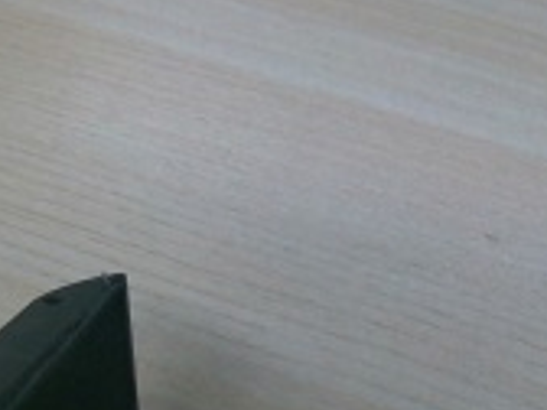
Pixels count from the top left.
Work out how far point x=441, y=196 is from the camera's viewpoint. roughly 0.119 m
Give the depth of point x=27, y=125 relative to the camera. roughly 0.137 m
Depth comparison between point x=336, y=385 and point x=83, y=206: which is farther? point x=83, y=206
